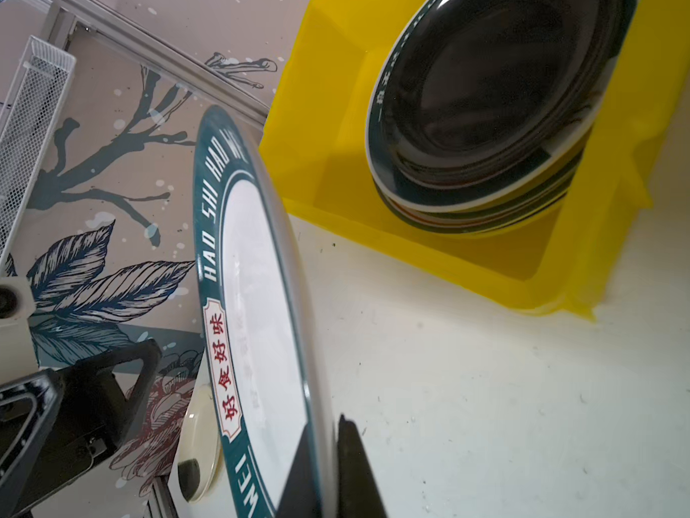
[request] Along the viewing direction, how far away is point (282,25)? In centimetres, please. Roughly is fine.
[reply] Approximately 48 centimetres
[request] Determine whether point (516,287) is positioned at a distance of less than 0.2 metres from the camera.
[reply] Yes
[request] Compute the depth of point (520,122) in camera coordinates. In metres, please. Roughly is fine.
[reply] Approximately 0.20 metres
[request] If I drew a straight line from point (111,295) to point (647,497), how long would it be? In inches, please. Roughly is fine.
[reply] Approximately 28 inches
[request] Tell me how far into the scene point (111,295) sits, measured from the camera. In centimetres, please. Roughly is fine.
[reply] Approximately 60 centimetres
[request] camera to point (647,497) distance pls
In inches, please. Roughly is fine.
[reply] Approximately 7 inches
